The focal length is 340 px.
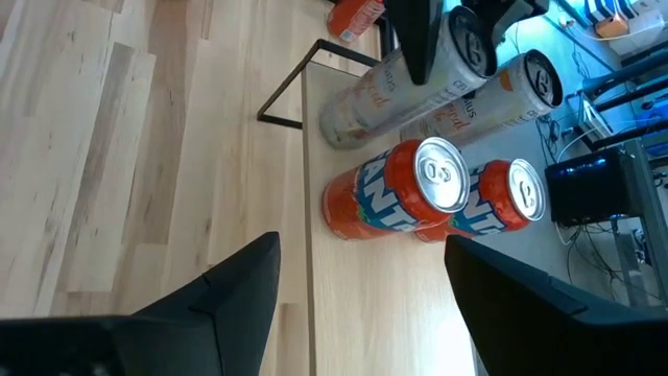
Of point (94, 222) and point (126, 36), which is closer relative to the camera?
point (94, 222)

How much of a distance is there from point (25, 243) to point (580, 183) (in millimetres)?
3011

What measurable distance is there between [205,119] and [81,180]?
149 mm

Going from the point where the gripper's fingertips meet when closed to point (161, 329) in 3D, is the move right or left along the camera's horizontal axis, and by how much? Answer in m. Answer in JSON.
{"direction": "left", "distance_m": 0.034}

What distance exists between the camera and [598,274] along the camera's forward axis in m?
2.70

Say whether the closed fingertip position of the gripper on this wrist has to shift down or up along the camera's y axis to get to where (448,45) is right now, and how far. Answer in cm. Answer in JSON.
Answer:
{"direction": "up", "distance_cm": 11.3}

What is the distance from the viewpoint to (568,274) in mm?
2453

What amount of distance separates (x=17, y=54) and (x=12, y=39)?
17mm

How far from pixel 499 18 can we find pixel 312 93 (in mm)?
177

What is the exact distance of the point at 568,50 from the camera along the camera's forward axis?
3.45 meters

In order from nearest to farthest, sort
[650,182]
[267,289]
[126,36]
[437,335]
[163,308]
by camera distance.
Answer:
1. [163,308]
2. [267,289]
3. [437,335]
4. [126,36]
5. [650,182]

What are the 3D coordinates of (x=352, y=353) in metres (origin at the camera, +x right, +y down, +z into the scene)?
(0.011, 0.145, 0.295)

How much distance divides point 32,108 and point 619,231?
3.33 m

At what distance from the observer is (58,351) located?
36 mm

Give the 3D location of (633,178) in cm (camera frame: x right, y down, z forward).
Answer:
(200.6, -6.7, 228.9)

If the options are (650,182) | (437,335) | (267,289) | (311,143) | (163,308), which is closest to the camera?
(163,308)

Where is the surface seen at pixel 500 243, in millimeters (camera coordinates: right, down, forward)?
(1006, 350, 2109)

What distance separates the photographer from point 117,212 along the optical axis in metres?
0.35

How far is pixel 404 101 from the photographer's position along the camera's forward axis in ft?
0.88

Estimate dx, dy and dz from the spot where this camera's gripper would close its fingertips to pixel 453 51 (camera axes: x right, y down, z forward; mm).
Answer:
(65, -109, 115)

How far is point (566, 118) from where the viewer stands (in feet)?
10.30

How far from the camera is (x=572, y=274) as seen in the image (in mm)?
2489

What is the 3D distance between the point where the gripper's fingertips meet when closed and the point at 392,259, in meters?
0.25

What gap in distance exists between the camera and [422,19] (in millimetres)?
217

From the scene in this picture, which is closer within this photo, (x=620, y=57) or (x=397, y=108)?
(x=397, y=108)

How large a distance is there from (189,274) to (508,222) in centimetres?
33.0

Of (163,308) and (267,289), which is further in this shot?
(267,289)
